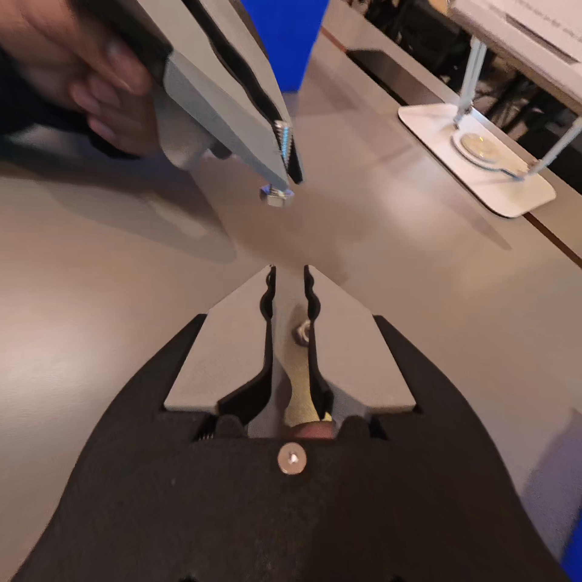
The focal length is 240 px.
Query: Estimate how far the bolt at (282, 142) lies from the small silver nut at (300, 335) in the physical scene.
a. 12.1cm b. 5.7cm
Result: a.
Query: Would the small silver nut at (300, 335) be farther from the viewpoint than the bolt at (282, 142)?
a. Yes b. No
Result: a.
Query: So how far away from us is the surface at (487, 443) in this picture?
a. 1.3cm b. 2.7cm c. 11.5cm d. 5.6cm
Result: d.
